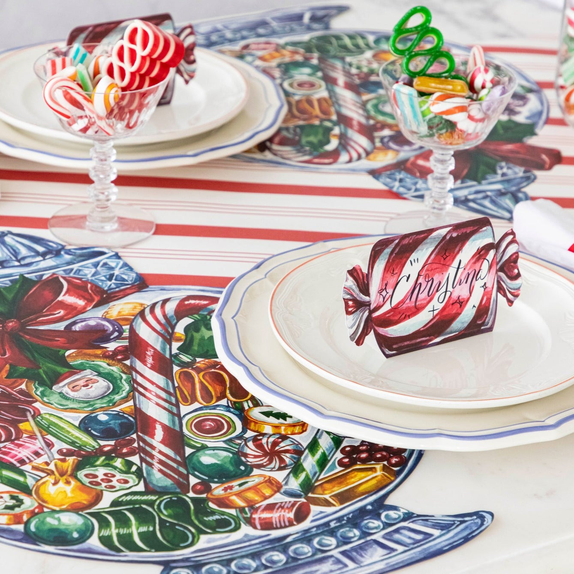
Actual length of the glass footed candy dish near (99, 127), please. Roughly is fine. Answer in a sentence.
The actual length of the glass footed candy dish near (99, 127) is close to 16 centimetres.

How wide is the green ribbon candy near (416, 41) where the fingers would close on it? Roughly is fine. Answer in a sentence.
The physical width of the green ribbon candy near (416, 41) comes out to 4 centimetres.

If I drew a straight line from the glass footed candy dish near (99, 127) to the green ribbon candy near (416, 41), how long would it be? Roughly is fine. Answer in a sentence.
The straight-line distance between the glass footed candy dish near (99, 127) and the green ribbon candy near (416, 41) is 27 centimetres.

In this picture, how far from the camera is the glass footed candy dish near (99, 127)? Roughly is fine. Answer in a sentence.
From the lens, the glass footed candy dish near (99, 127) is about 96 centimetres away.

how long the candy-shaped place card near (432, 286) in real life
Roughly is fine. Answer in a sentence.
Taking its longest dimension, the candy-shaped place card near (432, 286) measures about 12 centimetres.

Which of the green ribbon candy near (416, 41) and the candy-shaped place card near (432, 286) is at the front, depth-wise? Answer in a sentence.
Out of the green ribbon candy near (416, 41) and the candy-shaped place card near (432, 286), closest to the camera is the candy-shaped place card.

